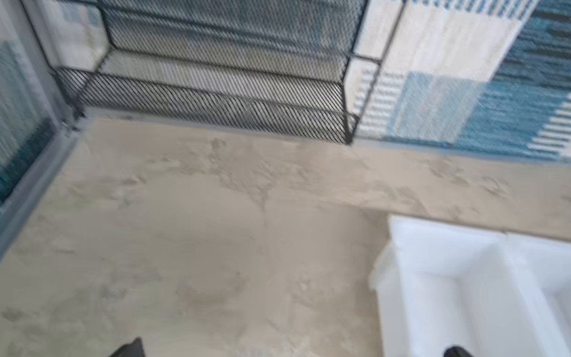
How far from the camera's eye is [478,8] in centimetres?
38.7

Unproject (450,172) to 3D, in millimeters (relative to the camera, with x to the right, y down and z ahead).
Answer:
(257, -9, 478)

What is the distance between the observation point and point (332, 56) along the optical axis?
431 millimetres

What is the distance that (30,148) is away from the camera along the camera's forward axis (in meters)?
0.425

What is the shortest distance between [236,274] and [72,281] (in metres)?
0.154

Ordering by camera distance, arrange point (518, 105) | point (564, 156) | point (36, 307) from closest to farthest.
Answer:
point (36, 307)
point (518, 105)
point (564, 156)

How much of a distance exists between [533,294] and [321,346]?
7.52 inches

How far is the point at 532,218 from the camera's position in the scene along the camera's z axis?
43.4cm

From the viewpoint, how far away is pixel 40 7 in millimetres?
401

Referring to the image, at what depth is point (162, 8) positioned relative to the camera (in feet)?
1.311

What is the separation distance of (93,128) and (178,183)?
0.155 metres

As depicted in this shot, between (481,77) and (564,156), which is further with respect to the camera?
(564,156)

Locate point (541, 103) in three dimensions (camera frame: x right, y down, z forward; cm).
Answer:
(39.6, -10.8, 47.1)

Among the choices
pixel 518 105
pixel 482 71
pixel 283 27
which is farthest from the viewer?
pixel 518 105

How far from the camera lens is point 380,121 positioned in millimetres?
502

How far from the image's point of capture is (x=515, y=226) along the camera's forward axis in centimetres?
42.0

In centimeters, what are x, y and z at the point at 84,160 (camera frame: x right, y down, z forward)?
(-25.3, -2.0, 40.4)

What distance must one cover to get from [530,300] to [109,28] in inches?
21.33

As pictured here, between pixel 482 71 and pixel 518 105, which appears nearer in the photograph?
pixel 482 71

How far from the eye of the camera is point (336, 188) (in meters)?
0.425

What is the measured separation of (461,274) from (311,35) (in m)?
0.331

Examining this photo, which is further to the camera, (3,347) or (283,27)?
(283,27)

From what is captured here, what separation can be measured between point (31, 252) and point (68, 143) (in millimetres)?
155
